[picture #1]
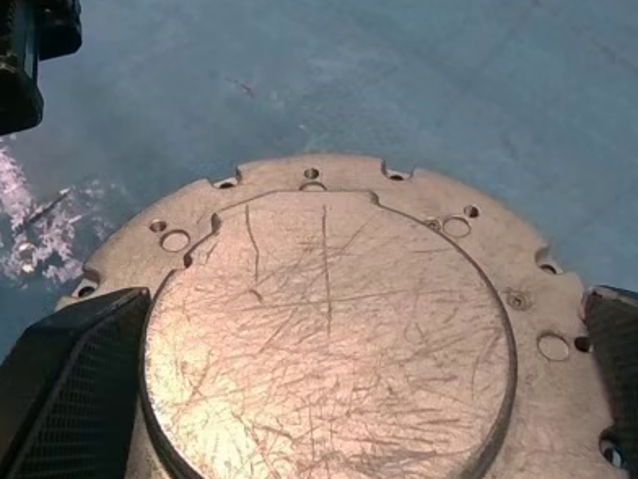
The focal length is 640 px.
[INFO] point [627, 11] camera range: 8.9 in
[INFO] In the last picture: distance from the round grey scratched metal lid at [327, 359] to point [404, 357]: 0.4 in
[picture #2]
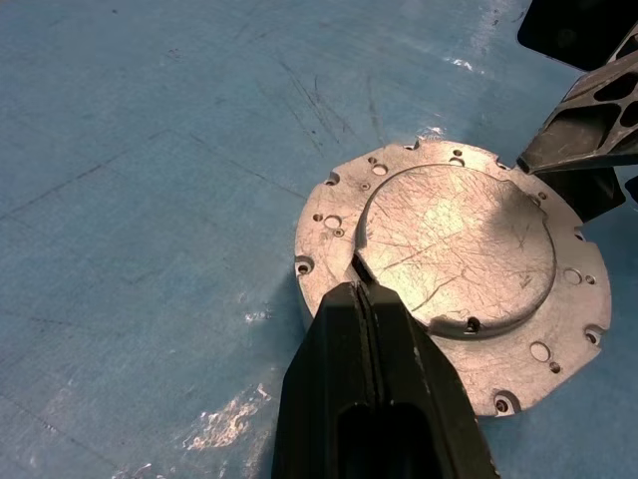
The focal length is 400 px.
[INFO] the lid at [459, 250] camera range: 4.2 in
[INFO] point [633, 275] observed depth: 6.7 in
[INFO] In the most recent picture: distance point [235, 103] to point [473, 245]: 5.7 in
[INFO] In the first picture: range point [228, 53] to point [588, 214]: 5.1 in
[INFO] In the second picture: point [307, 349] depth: 2.9 in
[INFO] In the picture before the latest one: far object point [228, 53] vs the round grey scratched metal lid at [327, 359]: point [228, 53]
